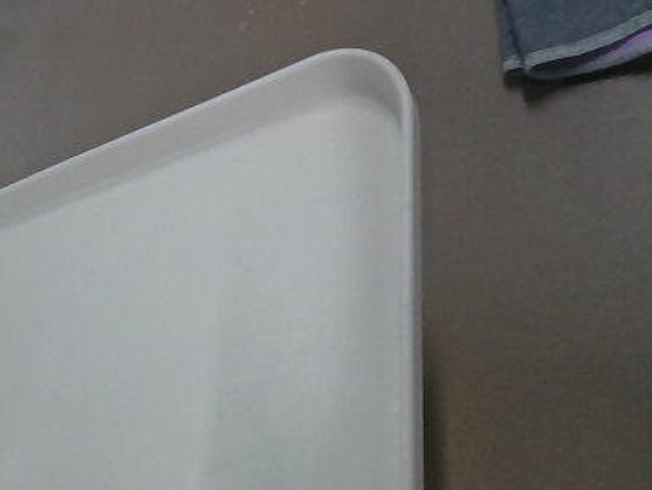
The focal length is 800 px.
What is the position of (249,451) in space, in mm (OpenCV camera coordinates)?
(-25, 67, 258)

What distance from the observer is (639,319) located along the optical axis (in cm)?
28.2

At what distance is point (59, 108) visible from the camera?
1.488 feet

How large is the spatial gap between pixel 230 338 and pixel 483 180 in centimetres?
12.3

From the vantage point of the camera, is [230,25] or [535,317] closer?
[535,317]

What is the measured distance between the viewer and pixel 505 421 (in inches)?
11.45

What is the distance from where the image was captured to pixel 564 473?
27.6 centimetres

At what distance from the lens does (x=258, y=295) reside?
11.42 inches

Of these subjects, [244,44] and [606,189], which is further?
[244,44]

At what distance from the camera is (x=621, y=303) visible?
28.6 centimetres

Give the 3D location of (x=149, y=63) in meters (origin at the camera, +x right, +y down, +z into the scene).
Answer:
(-0.095, -0.097, 0.433)

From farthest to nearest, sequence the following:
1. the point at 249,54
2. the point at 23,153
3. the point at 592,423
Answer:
the point at 23,153
the point at 249,54
the point at 592,423

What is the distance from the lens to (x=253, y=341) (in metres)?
0.280

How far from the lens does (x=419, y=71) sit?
35.5 centimetres

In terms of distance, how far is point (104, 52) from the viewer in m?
0.451

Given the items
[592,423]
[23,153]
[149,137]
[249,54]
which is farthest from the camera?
[23,153]

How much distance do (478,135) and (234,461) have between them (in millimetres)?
166

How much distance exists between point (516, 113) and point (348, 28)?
0.322ft

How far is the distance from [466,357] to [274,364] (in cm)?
7.8

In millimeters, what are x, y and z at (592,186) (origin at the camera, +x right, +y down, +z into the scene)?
(102, -22, 305)

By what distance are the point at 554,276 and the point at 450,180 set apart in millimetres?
60

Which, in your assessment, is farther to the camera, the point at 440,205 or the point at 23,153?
the point at 23,153

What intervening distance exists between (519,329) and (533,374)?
0.018 m
